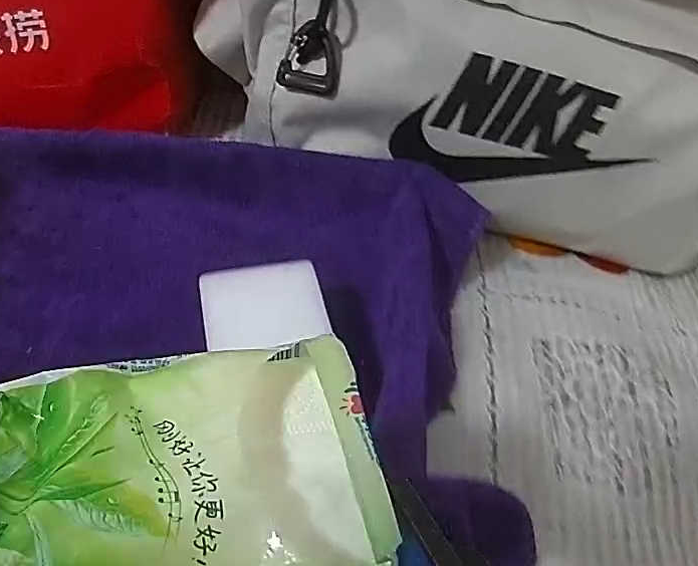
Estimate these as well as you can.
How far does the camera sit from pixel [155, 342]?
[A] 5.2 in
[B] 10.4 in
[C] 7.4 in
[B] 10.4 in

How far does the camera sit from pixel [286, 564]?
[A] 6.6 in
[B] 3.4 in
[B] 3.4 in

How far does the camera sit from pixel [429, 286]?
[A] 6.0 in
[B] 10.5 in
[B] 10.5 in

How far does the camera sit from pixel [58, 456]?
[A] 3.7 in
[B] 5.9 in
[A] 3.7 in

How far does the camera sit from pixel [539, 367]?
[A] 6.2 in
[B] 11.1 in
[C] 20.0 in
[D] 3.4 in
[B] 11.1 in

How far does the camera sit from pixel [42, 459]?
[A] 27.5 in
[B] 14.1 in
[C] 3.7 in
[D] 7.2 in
[C] 3.7 in

